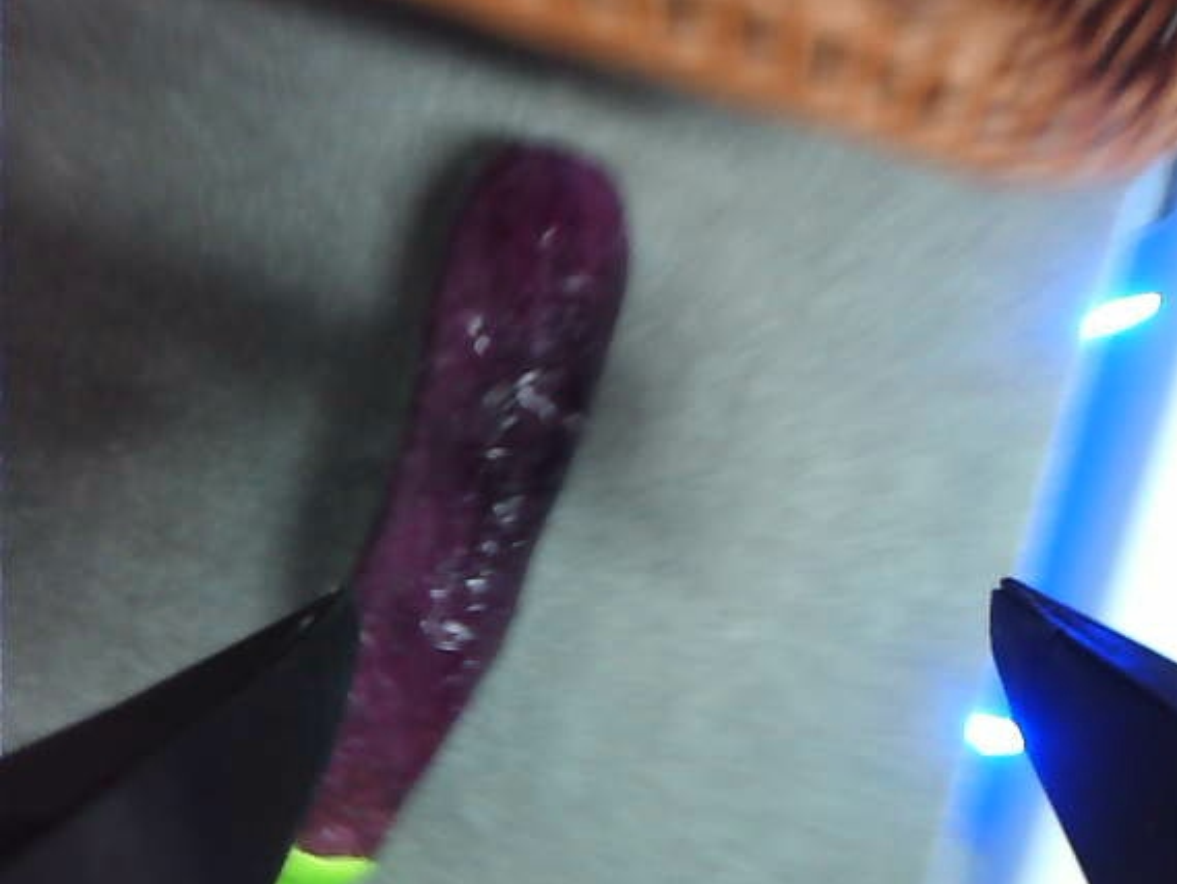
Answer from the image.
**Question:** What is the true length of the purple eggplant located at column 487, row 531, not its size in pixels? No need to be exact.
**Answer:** 0.14 m.

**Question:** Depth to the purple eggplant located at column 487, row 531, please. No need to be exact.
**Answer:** Roughly 0.18 m.

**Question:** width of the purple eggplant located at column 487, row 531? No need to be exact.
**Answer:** It's about 0.03 m across.

